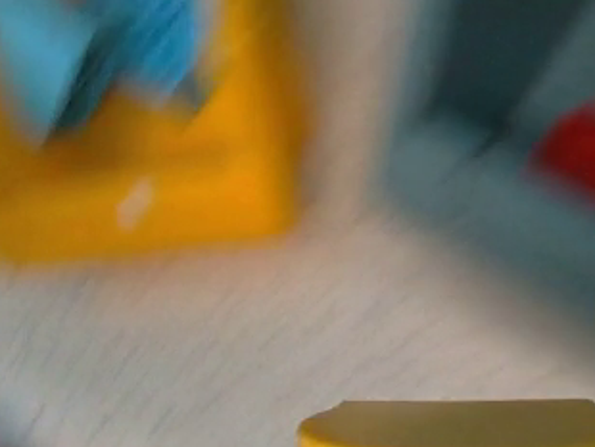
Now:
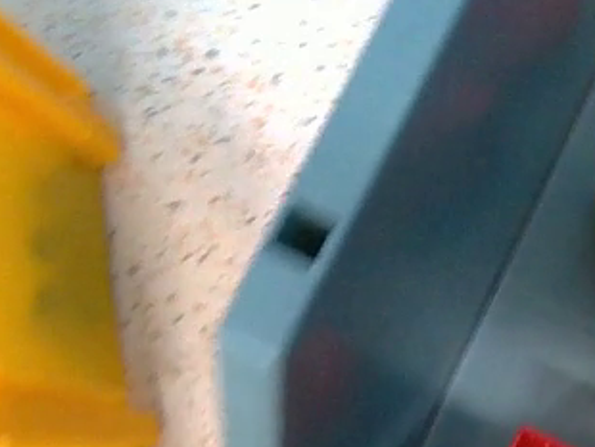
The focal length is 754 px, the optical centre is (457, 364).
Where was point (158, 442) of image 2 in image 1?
[306, 139]
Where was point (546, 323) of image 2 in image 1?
[593, 71]
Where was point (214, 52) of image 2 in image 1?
out of view
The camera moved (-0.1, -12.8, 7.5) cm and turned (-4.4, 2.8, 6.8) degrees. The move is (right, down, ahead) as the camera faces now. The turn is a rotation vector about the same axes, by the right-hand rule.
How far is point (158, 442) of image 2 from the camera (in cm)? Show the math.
In image 1: (306, 139)
Lens distortion: small
Corrected for the turn = (306, 139) rotated by (4.4, -2.8, -6.8) degrees = (233, 94)
Disparity in y = 94 − 442 = -348 px
Pixels from centre = 94 − 364 = -270 px
Depth = (focal length × move down − pixels from centre × move ahead) ÷ disparity = (754 × (-12.8) − (-270) × 7.5) ÷ (-348) = (-9651.2 − (-2025)) ÷ (-348) = -7626.2 ÷ (-348) = 21.9 cm
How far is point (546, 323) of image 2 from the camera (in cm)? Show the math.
In image 1: (593, 71)
Lens distortion: small
Corrected for the turn = (593, 71) rotated by (4.4, -2.8, -6.8) degrees = (519, -8)
Disparity in y = -8 − 323 = -331 px
Pixels from centre = -8 − 364 = -372 px
Depth = (focal length × move down − pixels from centre × move ahead) ÷ disparity = (754 × (-12.8) − (-372) × 7.5) ÷ (-331) = (-9651.2 − (-2790)) ÷ (-331) = -6861.2 ÷ (-331) = 20.7 cm
